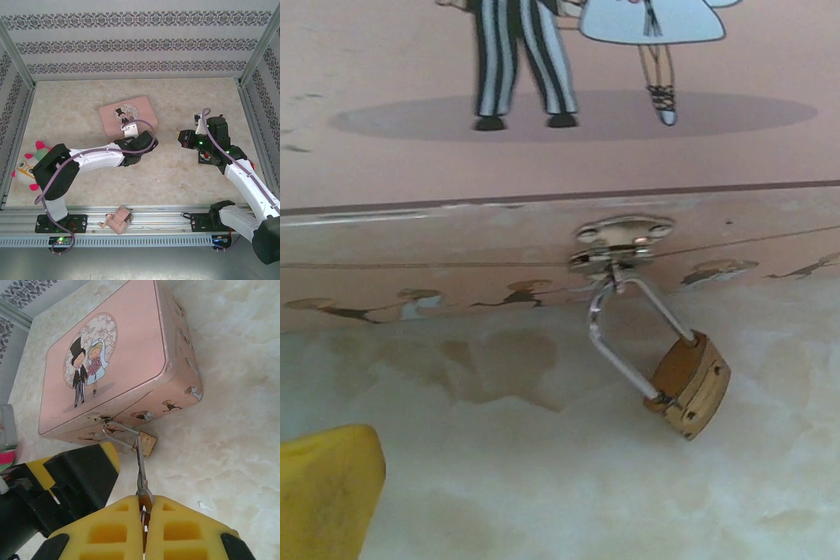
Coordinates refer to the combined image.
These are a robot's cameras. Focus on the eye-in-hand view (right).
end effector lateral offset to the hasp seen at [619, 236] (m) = right: 0.001
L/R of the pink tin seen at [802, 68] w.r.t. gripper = right
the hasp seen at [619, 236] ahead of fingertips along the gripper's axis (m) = 0.032
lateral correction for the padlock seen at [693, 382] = right
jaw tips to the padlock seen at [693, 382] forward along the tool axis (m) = 0.053
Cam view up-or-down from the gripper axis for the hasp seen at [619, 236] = up
